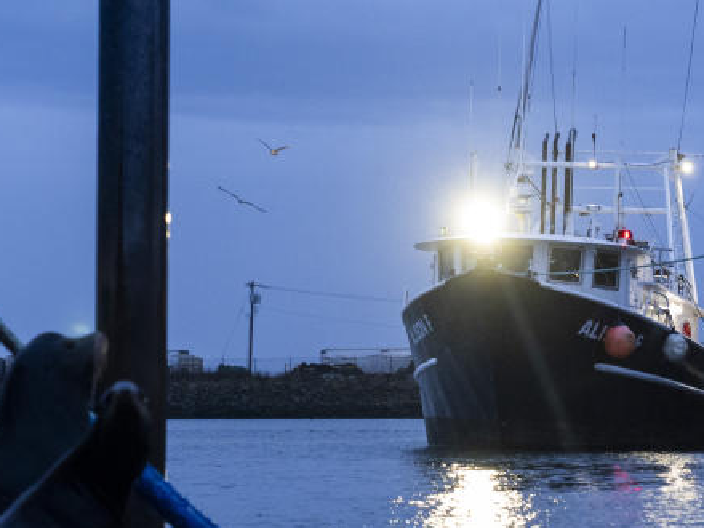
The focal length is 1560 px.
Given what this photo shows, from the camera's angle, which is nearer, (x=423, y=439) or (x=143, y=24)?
(x=143, y=24)

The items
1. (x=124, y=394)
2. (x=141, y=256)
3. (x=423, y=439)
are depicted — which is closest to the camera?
(x=124, y=394)

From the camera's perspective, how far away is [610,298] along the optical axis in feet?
119

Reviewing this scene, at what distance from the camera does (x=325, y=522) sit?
780 inches

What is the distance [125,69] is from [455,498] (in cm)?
1593

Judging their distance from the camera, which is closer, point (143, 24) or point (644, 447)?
point (143, 24)

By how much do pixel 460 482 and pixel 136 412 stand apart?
70.6 ft

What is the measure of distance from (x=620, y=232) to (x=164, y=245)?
30.0 m

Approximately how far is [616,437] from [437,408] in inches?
213

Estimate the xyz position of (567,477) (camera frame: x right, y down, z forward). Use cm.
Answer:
(377, 374, 2732)

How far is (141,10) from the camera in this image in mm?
8365

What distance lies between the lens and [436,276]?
126 feet

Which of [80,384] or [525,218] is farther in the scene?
[525,218]

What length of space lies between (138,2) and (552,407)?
28.9 m

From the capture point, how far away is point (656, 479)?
89.0 feet

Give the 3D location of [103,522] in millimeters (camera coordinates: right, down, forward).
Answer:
(-1000, 1038, 6242)

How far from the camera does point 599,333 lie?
114 ft

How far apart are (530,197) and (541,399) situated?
8596 millimetres

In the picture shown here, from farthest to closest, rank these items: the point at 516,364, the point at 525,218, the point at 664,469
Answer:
the point at 525,218, the point at 516,364, the point at 664,469

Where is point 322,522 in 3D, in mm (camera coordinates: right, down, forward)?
(-377, 3290, 19802)

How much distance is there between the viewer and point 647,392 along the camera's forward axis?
119ft

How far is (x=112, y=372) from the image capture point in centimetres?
823

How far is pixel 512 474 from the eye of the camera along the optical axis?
28859 millimetres
